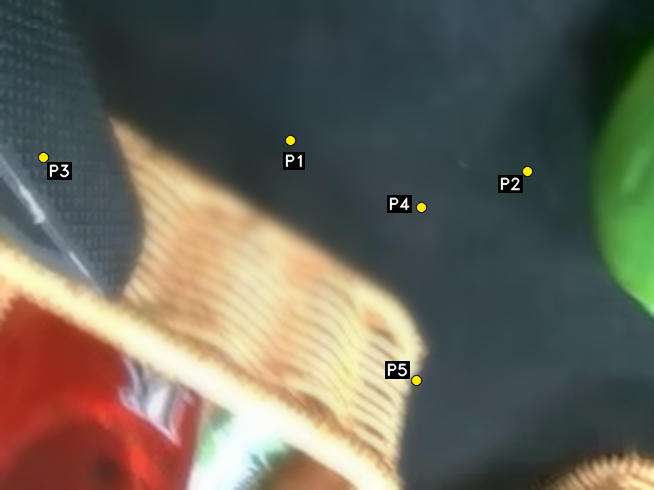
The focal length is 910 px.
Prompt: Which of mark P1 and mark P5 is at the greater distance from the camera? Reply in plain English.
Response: My answer is mark P5.

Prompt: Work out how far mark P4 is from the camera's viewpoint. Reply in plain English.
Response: About 26.2 centimetres.

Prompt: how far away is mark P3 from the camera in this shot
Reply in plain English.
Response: Maybe 11.3 centimetres.

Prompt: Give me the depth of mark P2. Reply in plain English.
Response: Roughly 24.9 centimetres from the viewpoint.

